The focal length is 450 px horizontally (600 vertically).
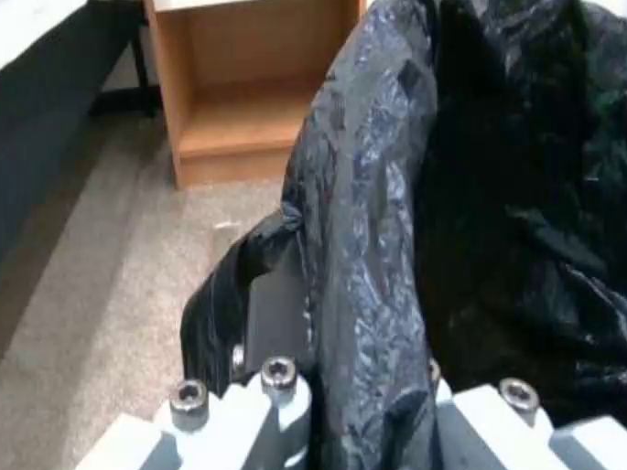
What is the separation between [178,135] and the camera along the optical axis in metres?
0.934

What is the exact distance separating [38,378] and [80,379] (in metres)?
0.064

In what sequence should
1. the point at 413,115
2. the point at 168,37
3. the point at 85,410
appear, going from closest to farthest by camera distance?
the point at 413,115 < the point at 85,410 < the point at 168,37

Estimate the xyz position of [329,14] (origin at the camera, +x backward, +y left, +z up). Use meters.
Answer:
(-1.124, -0.035, 0.405)

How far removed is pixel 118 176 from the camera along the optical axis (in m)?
1.004

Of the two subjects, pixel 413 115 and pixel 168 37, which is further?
pixel 168 37

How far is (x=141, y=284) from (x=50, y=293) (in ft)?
0.530

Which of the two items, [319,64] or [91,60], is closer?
[91,60]

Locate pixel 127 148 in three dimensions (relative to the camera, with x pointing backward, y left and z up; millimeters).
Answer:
(-1094, 466, 163)

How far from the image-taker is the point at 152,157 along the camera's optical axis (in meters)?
1.059

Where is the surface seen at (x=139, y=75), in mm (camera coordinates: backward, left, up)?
(-1220, 483, 332)

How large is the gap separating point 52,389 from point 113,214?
35.9cm

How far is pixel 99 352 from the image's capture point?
0.652 meters

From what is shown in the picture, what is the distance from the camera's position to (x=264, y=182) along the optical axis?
96.2 cm

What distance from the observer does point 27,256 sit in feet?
2.668

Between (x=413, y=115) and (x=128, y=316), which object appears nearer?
(x=413, y=115)

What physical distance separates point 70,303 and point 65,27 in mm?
332

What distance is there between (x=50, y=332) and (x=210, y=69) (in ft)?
2.178

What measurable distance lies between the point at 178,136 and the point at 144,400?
0.478 metres

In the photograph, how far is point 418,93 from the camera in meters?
0.134

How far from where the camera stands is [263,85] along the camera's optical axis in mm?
1138

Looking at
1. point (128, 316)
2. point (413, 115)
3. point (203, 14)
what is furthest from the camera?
point (203, 14)

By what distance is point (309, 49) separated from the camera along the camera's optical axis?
1.158m
